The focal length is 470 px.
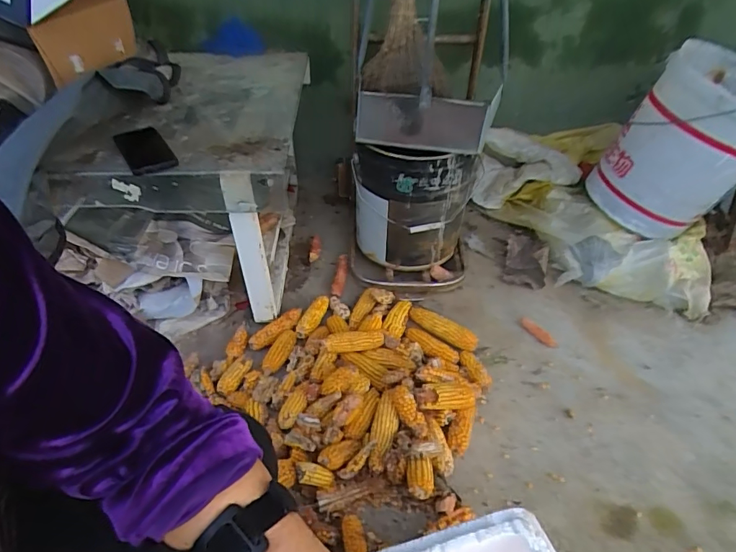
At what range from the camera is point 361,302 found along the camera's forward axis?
1.162 metres

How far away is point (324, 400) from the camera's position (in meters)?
0.936

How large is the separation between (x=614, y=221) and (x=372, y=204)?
24.36 inches

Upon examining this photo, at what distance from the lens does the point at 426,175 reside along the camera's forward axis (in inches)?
40.89

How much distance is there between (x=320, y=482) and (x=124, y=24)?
3.613ft

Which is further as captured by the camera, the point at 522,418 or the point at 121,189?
the point at 522,418

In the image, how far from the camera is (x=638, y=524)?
2.765 feet

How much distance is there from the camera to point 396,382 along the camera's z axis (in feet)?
3.172

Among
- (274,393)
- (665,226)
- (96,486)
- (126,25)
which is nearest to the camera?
(96,486)

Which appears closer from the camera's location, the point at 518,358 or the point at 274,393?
the point at 274,393

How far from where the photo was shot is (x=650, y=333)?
3.882 feet

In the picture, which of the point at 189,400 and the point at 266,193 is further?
the point at 266,193

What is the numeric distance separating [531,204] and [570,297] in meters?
0.340

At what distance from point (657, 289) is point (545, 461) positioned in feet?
1.916

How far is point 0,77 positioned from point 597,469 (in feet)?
4.555

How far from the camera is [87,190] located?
899 millimetres

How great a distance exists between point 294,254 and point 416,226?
0.408 m

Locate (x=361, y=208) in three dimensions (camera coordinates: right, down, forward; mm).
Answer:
(-18, -175, 1216)

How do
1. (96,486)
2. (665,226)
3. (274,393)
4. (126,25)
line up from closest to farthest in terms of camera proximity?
(96,486) < (274,393) < (126,25) < (665,226)

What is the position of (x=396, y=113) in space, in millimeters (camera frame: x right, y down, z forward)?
(57, -332, 973)

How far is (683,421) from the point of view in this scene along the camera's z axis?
3.317 feet

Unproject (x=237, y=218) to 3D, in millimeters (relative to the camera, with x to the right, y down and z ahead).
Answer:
(-255, -112, 905)

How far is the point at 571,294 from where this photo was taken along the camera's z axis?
127.0 centimetres
